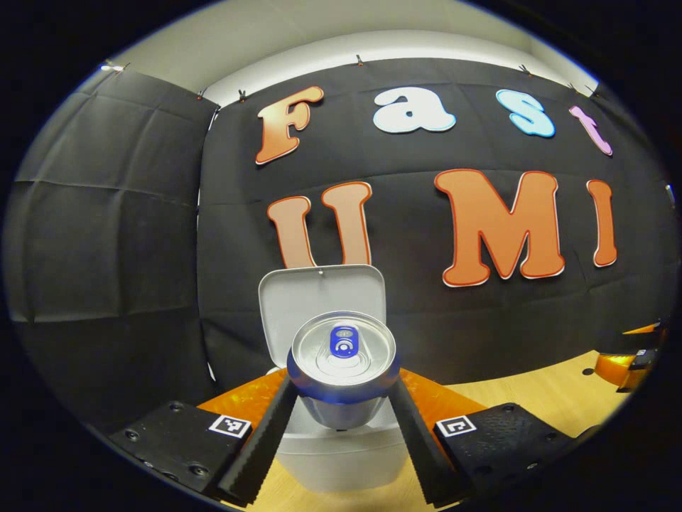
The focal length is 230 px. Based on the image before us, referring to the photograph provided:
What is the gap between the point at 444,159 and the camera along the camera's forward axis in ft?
1.742

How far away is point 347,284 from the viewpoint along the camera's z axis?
0.370 meters

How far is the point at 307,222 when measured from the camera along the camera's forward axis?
649mm

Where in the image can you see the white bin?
(340, 455)

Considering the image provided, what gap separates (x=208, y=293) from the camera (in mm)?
708

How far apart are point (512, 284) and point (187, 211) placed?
1.089 m

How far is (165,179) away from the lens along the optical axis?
0.588m

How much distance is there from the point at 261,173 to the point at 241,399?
78.8cm

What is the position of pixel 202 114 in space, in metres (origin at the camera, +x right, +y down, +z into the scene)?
(-0.661, -0.775, 0.730)

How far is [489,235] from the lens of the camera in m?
0.485

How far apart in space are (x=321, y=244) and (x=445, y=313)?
0.405 meters

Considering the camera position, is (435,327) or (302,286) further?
(435,327)

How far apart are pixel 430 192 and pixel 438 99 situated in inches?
16.00

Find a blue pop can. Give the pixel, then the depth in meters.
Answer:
(344,363), 0.100 meters

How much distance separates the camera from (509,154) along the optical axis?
463 mm

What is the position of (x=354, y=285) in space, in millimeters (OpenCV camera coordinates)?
(23, 55, 371)

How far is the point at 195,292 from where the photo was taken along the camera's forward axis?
2.279 feet

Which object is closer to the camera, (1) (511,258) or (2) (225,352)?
(1) (511,258)

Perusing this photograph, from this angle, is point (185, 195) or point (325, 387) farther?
point (185, 195)
